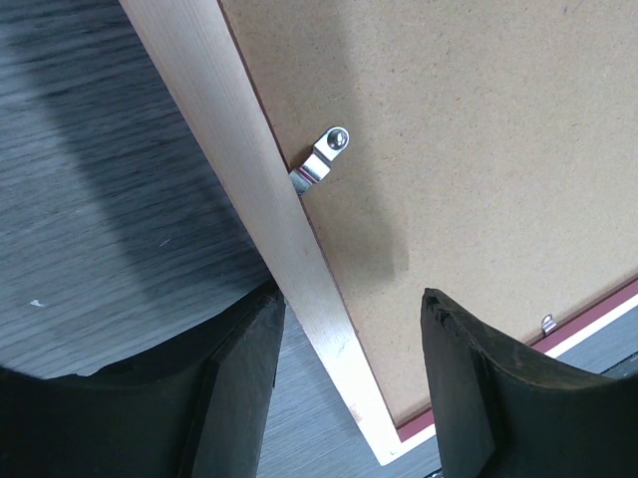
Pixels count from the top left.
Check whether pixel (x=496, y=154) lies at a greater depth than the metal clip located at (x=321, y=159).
Yep

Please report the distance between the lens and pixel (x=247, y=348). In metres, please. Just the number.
0.106

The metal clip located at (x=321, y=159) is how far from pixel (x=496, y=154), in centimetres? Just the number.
6.9

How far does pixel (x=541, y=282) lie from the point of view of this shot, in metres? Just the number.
0.216

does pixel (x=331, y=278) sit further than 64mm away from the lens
Yep

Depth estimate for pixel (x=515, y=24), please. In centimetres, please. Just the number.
12.2

